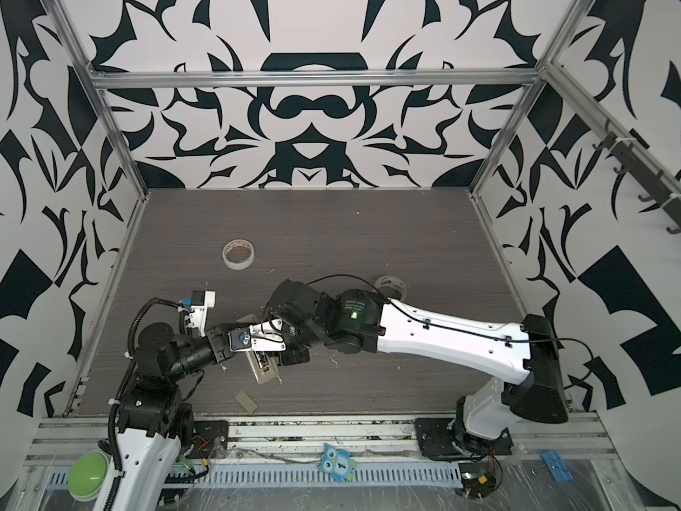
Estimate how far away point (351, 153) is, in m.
1.160
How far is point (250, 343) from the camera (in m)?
0.562
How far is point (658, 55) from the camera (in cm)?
70.3
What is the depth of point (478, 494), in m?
0.699
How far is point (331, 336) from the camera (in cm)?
50.5
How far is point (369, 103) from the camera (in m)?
1.033
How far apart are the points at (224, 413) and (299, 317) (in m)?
0.423
